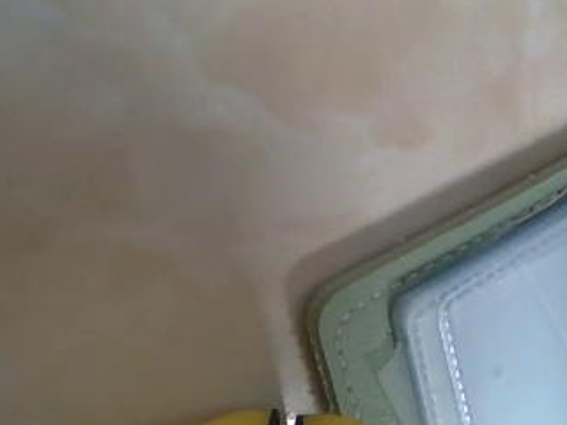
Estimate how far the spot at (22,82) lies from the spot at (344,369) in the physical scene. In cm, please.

roughly 5.5 centimetres

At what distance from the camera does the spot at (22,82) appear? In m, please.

The depth is 0.070 metres.

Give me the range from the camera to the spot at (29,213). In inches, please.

The camera is 2.9 inches from the spot at (29,213).

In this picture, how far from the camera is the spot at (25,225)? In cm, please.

The spot at (25,225) sits about 7.4 centimetres away.

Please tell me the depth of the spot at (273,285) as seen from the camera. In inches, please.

That's 3.6 inches.

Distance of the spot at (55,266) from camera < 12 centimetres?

yes

